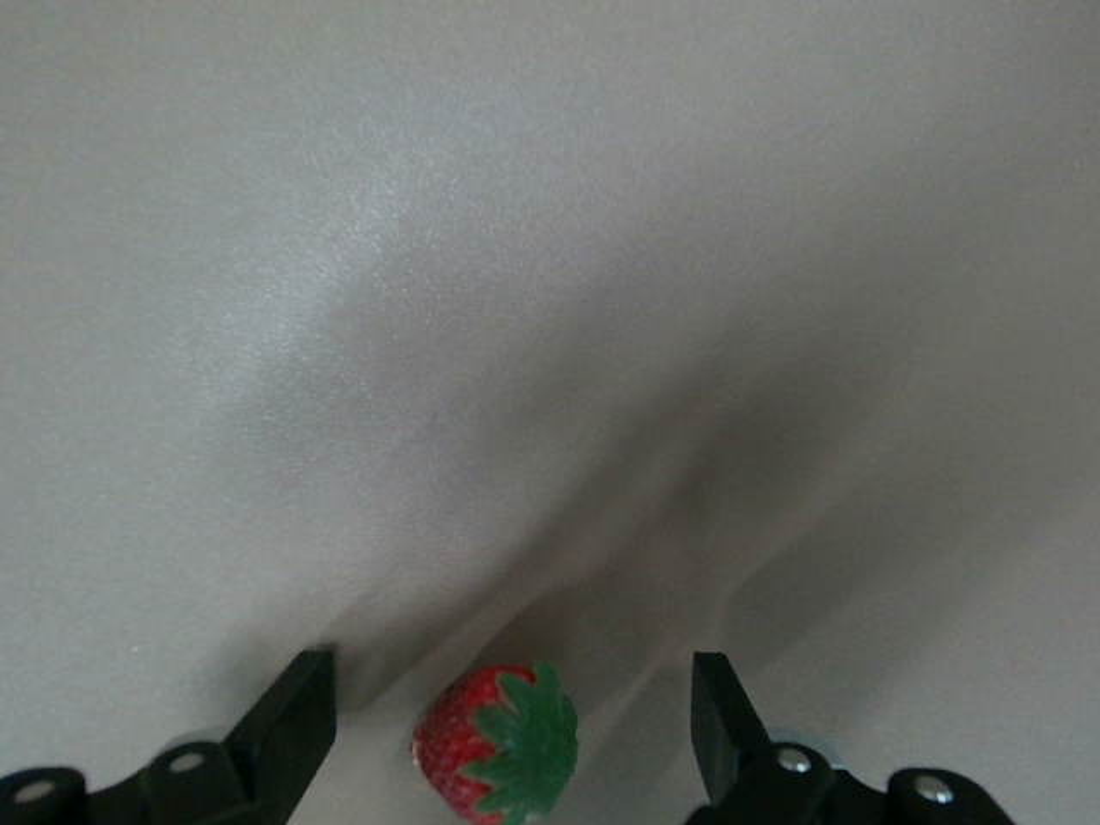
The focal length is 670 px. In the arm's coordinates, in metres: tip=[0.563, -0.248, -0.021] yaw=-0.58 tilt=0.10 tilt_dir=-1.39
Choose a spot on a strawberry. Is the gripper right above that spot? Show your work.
Strawberry: at (494, 743)
Going straight down, the gripper lands at: (513, 671)
Error right in the image ≈ -0.004 m
Error up in the image ≈ 0.004 m
Image right, in the arm's axes = (cos(yaw), sin(yaw)) = (cos(-0.58), sin(-0.58)) = (0.836, -0.548)
Image up, in the arm's axes = (-sin(yaw), cos(yaw)) = (0.548, 0.836)
Move = error right * image right + error up * image up = -0.004 * (0.836, -0.548) + 0.004 * (0.548, 0.836) = (-0.001, 0.006) m
Target = tip + move = (0.563, -0.248) + (-0.001, 0.006) = (0.562, -0.242) m
Length of the move = sqrt((-0.001)^2 + 0.006^2) = 0.006 m
Lined up (within 0.02 m)? 0.006 < 0.02, so yes
